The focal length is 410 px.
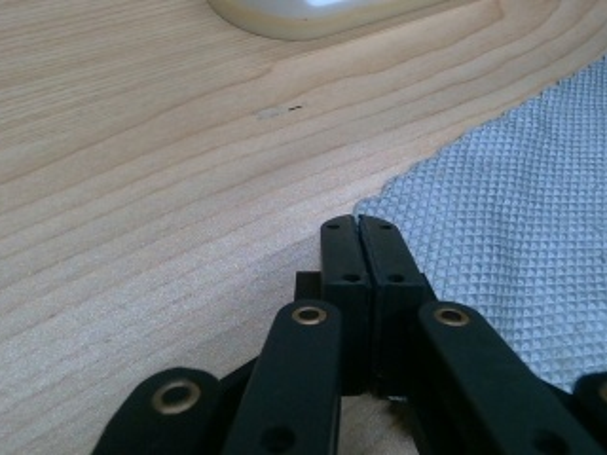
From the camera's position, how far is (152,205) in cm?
11.8

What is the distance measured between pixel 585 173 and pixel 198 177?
0.137 m

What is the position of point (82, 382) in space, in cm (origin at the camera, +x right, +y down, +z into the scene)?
(-4.9, 3.5, 9.3)

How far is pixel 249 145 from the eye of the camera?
134mm

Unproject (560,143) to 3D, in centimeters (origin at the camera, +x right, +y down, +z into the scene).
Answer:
(9.9, -3.2, 15.4)

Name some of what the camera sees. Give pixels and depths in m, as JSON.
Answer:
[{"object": "cloth", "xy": [577, 236], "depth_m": 0.133}]

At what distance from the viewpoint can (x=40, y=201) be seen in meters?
0.115

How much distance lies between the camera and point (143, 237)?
0.113 meters

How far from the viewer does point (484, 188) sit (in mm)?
135

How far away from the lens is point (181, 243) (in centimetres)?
11.4

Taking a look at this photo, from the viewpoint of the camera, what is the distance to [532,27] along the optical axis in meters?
0.196

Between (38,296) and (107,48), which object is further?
(107,48)

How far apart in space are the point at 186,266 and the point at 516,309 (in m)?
0.084

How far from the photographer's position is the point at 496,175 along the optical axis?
14.0 cm

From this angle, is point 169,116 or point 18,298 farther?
point 169,116

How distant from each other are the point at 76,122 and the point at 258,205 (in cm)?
6.4

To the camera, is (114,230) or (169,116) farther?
(169,116)
